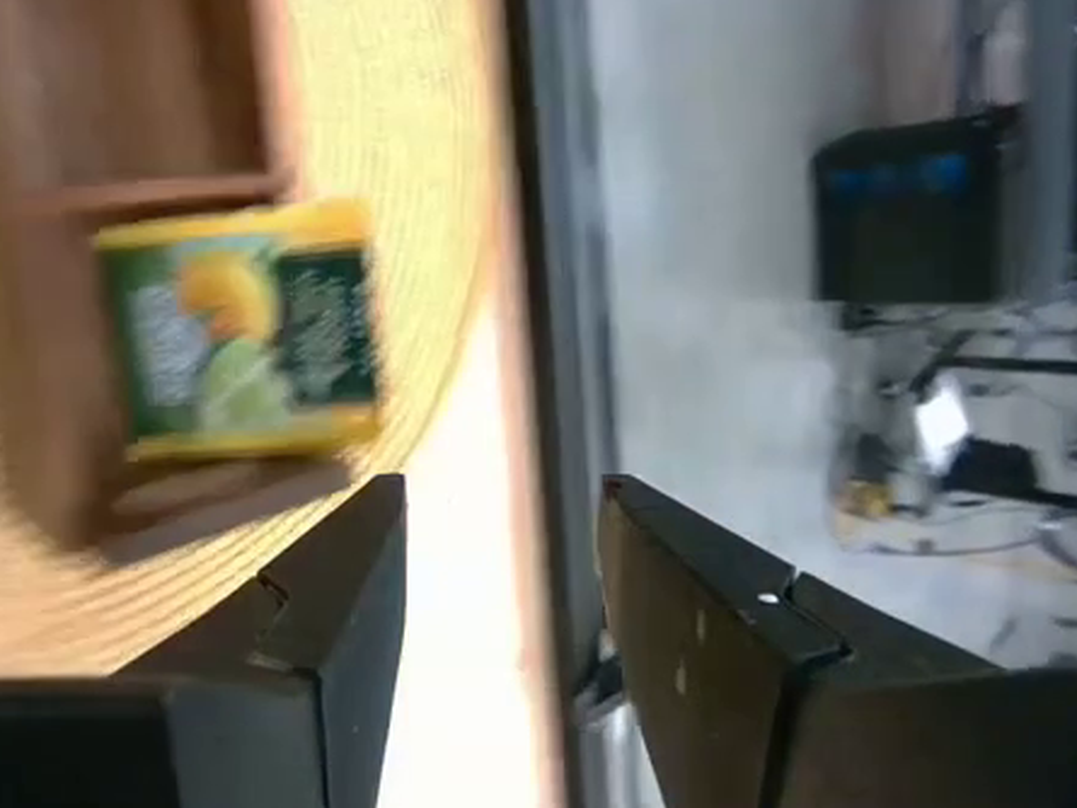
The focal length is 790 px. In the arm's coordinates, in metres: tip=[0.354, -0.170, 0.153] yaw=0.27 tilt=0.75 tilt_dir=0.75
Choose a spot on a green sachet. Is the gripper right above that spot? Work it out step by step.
Green sachet: at (238, 330)
Spot straight below the gripper: (189, 438)
Offset right in the picture ≈ 0.009 m
Offset up in the picture ≈ 0.028 m
Picture right, in the arm's axes = (cos(yaw), sin(yaw)) = (cos(0.27), sin(0.27)) = (0.964, 0.267)
Picture up, in the arm's axes = (-sin(yaw), cos(yaw)) = (-0.267, 0.964)
Move = offset right × picture right + offset up × picture up = 0.009 × (0.964, 0.267) + 0.028 × (-0.267, 0.964) = (0.001, 0.029) m
Target = tip + move = (0.354, -0.170) + (0.001, 0.029) = (0.355, -0.141) m
Distance to move = √(0.001² + 0.029²) = 0.029 m
Lined up (within 0.02 m)? 0.029 ≥ 0.02, so no
